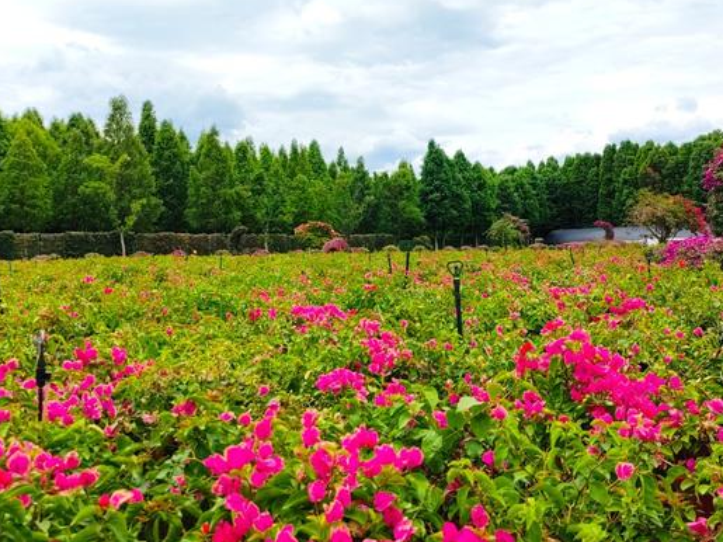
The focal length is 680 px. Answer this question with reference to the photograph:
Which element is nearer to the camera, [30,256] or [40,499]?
[40,499]

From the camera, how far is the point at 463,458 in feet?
7.09

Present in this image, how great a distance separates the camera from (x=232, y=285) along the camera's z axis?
8.82 metres

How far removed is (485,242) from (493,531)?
153ft

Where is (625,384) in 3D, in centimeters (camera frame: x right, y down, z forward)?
(108, 46, 281)

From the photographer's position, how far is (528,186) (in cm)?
5377

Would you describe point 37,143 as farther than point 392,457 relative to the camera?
Yes

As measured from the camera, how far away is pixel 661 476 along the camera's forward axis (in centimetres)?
266

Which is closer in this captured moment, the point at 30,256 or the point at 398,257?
the point at 398,257

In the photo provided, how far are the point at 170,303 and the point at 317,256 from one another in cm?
1151

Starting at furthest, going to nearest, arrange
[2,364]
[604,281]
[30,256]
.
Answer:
[30,256] > [604,281] > [2,364]

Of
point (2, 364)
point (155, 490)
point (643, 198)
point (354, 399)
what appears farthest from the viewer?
point (643, 198)

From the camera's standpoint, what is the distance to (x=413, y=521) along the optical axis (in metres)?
1.81

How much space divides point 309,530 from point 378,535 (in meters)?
0.19

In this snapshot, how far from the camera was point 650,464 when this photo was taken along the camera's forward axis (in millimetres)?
2283

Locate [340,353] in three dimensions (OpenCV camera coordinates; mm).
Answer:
(-111, 433, 3638)

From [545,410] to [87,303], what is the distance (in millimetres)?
4630

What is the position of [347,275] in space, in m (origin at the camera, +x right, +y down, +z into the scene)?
(-0.21, 0.07, 10.38)

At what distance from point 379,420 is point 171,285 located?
7.07 m

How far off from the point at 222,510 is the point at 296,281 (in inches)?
291

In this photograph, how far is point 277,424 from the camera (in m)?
2.26

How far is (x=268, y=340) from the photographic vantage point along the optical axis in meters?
4.48

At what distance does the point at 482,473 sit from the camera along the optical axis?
1.96 metres
